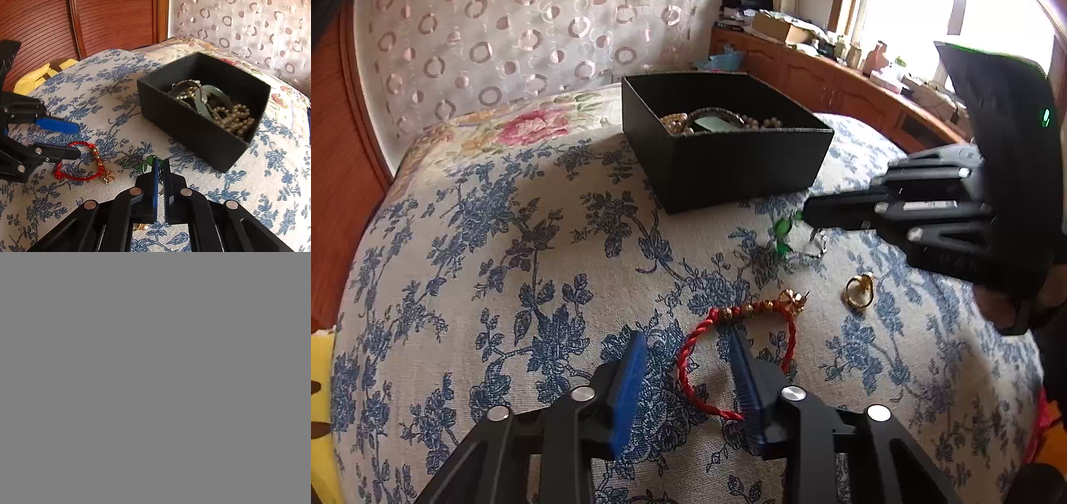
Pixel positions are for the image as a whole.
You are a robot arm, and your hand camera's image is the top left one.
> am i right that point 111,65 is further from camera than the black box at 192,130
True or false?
true
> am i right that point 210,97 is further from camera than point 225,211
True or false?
true
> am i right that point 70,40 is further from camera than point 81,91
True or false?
true
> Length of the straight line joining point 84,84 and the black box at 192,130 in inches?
9.2 inches
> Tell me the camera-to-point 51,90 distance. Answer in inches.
10.1 inches
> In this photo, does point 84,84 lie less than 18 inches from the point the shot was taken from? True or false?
true
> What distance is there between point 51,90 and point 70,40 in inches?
25.7 inches
